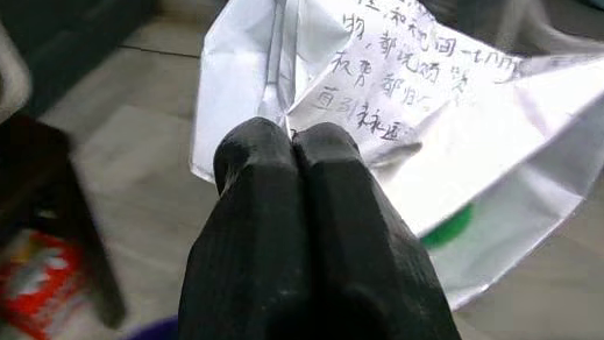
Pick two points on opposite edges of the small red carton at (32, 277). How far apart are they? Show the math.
Actual size ~ 14.4 cm
Endpoints: (10, 259), (73, 311)
Size in the image = sqrt((73 - 10)**2 + (311 - 259)**2) = 82 px
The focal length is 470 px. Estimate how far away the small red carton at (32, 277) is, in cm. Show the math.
Depth = focal length * actual size / size in the image = 470 * 14.4 / 82 = 82.5 cm
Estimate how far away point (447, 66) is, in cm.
13.3
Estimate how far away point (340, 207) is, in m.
0.07
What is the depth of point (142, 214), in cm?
99.4
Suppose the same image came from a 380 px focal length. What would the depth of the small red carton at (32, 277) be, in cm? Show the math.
Depth = focal length * actual size / size in the image = 380 * 14.4 / 82 = 66.7 cm
